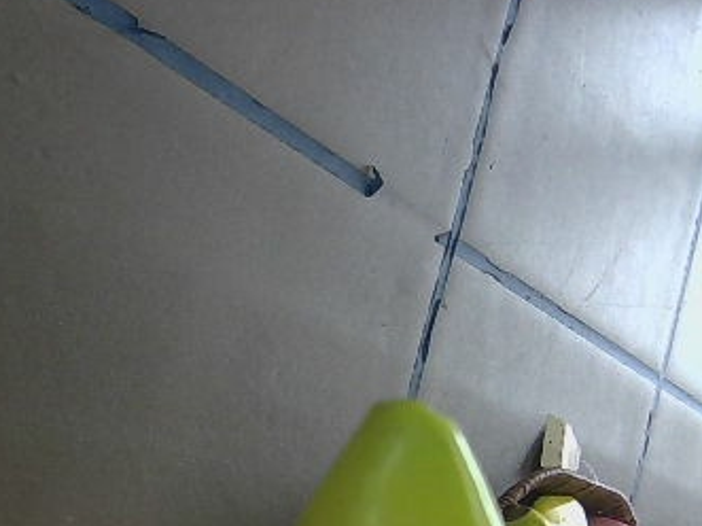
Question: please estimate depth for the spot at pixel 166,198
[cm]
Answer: About 41.9 centimetres.

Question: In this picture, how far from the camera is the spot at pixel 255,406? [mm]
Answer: Its depth is about 478 millimetres.

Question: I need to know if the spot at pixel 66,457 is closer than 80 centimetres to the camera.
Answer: yes

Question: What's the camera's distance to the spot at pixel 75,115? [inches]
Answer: Around 14.9 inches.

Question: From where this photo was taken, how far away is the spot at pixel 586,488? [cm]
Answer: Approximately 70.8 centimetres.

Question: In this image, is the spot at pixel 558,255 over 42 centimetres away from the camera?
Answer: yes

